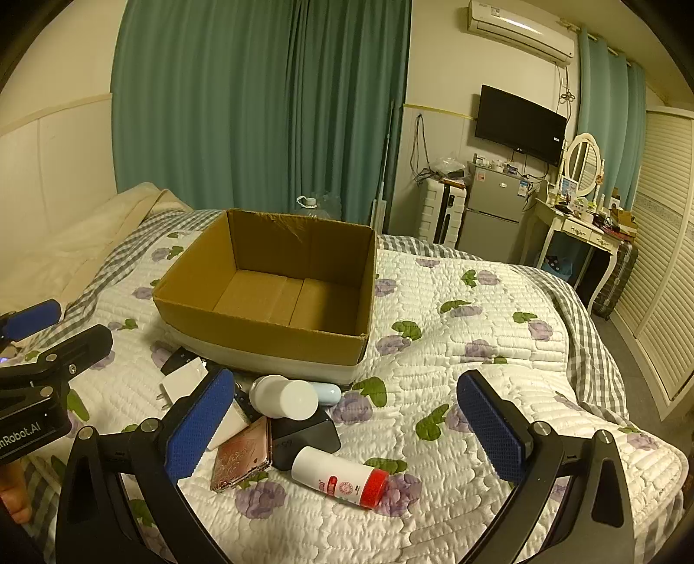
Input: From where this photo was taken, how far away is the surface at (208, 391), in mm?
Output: 83 millimeters
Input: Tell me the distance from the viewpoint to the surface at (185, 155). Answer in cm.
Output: 106.5 centimeters
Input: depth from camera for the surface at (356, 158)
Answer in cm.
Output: 198.8 centimeters
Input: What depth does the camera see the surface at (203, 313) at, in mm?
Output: 215 millimeters
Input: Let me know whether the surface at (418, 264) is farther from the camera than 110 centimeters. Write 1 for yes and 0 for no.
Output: 0
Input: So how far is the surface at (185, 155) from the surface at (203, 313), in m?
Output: 1.314 meters
